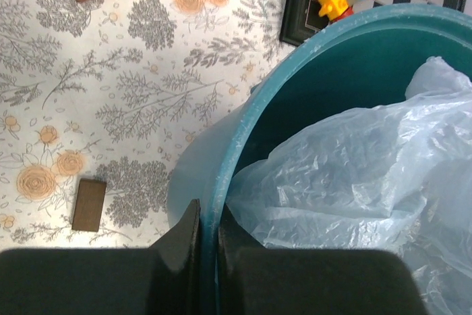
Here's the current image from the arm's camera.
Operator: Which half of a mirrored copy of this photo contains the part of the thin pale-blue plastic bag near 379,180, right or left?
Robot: Left.
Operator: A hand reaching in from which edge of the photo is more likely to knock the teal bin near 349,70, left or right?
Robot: Right.
